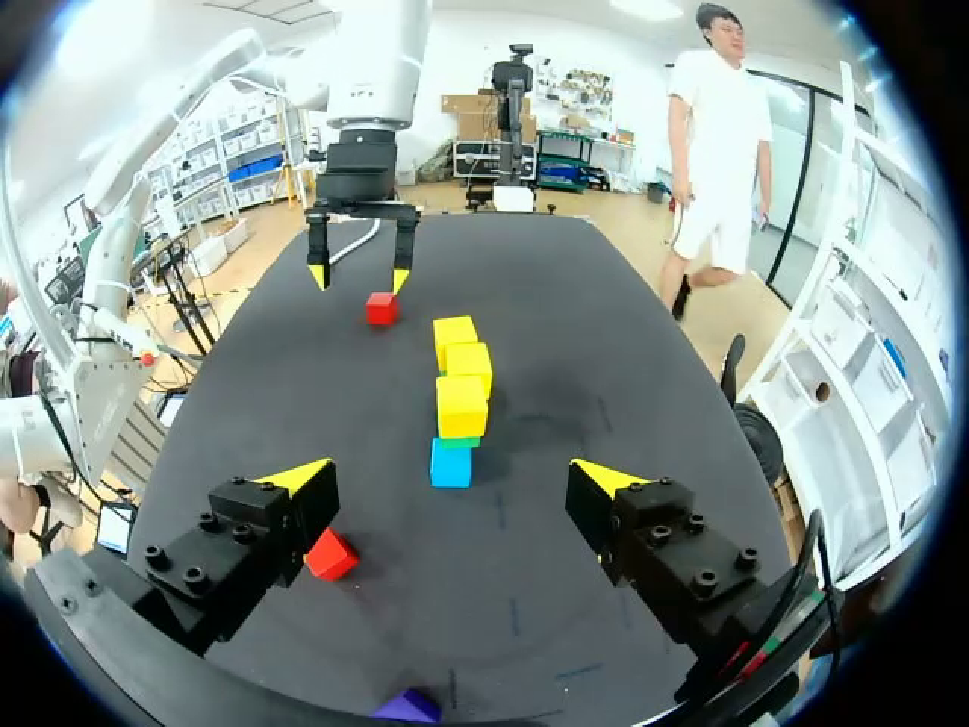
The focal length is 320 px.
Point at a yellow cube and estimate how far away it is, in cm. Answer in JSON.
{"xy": [462, 405], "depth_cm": 19.3}
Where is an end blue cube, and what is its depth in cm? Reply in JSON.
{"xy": [448, 462], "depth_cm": 22.9}
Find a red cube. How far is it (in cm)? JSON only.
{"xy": [330, 559], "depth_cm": 16.7}
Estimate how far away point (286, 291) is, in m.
0.455
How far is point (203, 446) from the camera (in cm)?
24.9
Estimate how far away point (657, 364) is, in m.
0.338
